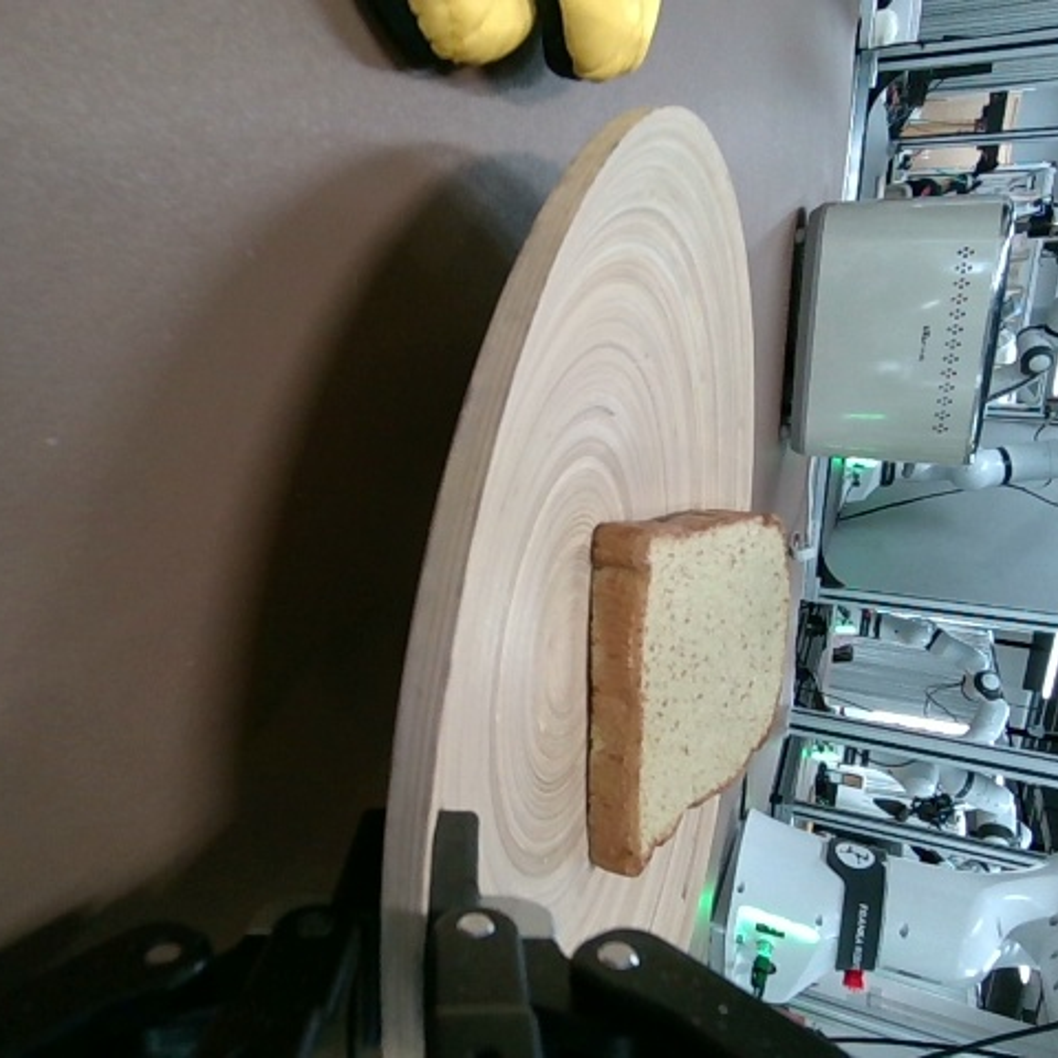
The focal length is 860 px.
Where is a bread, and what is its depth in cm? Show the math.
Position in the image: (691, 589)
Edges: (688, 806), (691, 515)
Apparent size = sqrt((691 - 688)^2 + (806 - 515)^2) = 291 px
Actual size ≈ 10.0 cm
Depth = focal length * actual size / apparent size = 860 * 10.0 / 291 = 29.6 cm
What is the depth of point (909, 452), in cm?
83.1
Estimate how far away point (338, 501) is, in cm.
16.3
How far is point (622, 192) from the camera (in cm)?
19.2
